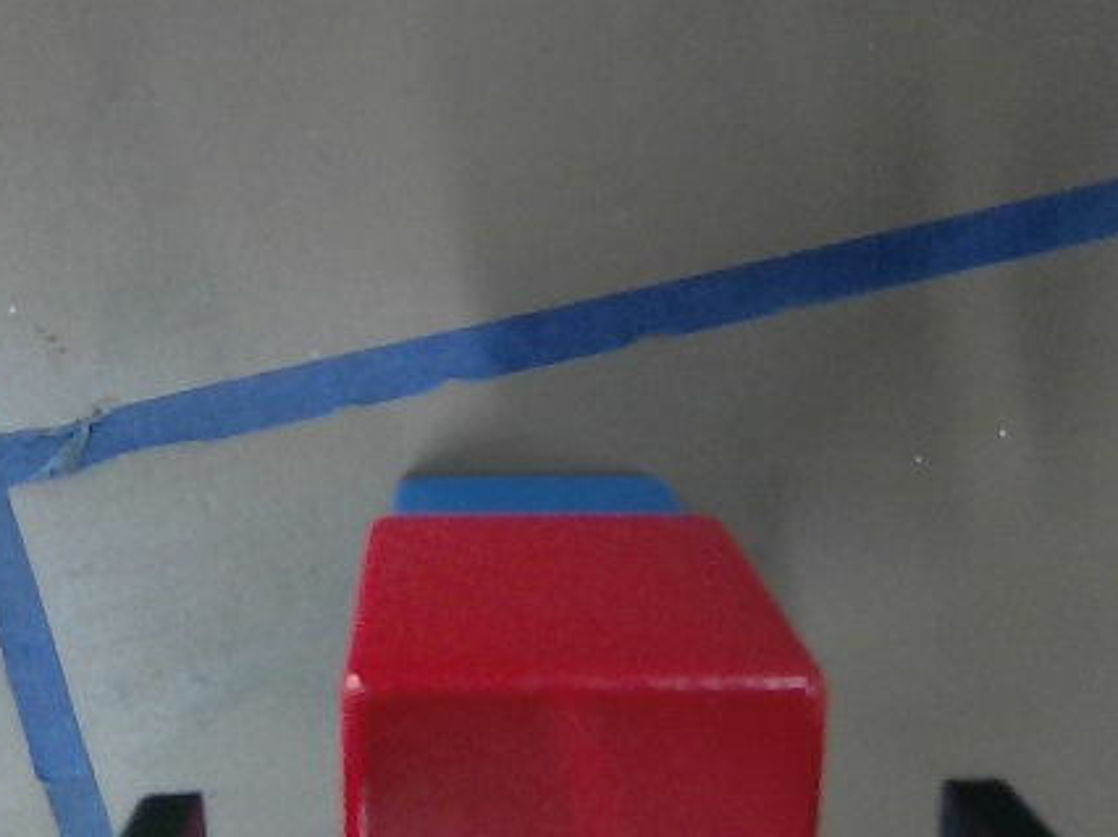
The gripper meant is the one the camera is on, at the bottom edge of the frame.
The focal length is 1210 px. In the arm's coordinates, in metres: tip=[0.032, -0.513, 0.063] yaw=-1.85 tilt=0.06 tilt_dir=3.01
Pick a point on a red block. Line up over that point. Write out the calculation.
Red block: pixel (583, 701)
Spot straight below the gripper: (567, 822)
Error right in the image ≈ 0.000 m
Error up in the image ≈ 0.026 m
Image right, in the arm's axes = (cos(yaw), sin(yaw)) = (cos(-1.85), sin(-1.85)) = (-0.276, -0.961)
Image up, in the arm's axes = (-sin(yaw), cos(yaw)) = (0.961, -0.276)
Move = error right * image right + error up * image up = 0.000 * (-0.276, -0.961) + 0.026 * (0.961, -0.276) = (0.025, -0.007) m
Target = tip + move = (0.032, -0.513) + (0.025, -0.007) = (0.057, -0.520) m
Distance to move = sqrt(0.025^2 + (-0.007)^2) = 0.026 m
Lined up already (within 0.02 m)? 0.026 >= 0.02, so no
